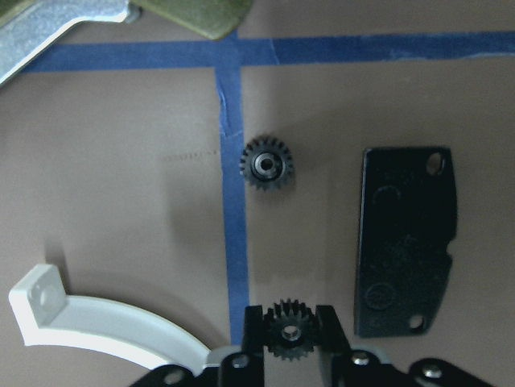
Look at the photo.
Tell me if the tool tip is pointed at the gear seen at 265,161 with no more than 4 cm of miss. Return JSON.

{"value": false}

